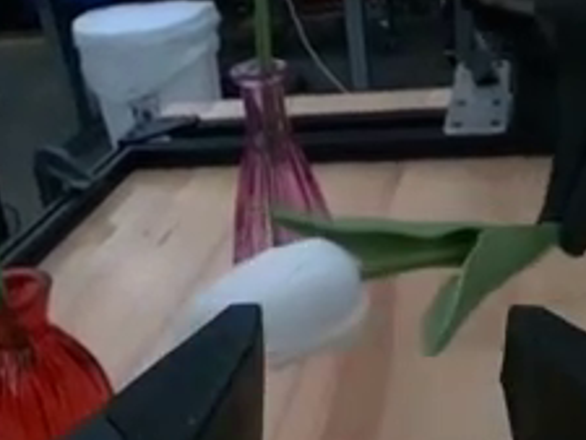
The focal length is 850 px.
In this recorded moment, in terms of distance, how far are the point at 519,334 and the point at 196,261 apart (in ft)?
1.645

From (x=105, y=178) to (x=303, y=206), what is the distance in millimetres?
284

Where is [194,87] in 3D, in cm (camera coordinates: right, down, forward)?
(-30.3, -41.1, 260.9)

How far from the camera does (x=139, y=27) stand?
8.246 ft

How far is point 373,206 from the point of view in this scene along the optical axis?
0.630 m

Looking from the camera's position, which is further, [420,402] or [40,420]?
[420,402]

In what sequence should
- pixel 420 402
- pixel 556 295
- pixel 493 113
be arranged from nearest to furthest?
1. pixel 420 402
2. pixel 556 295
3. pixel 493 113

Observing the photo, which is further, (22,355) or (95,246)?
(95,246)

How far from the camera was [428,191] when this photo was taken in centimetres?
64.0

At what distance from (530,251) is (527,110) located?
44.9cm

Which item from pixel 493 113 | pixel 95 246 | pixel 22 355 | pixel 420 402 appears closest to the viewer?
pixel 22 355

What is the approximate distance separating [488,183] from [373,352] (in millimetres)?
227

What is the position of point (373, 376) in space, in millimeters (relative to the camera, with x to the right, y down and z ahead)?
(43, 82, 446)

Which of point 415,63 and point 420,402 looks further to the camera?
point 415,63

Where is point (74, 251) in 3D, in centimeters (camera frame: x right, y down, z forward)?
(-16.3, 2.3, 63.9)

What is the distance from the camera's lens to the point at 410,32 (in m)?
3.571

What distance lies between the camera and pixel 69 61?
3277 mm

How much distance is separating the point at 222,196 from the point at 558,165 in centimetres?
44.1

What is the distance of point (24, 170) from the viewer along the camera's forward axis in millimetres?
3121

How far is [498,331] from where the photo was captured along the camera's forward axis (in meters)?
0.466

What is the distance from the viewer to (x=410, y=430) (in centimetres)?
40.4

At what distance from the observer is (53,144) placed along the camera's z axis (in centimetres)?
334.8

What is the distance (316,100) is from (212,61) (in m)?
1.851
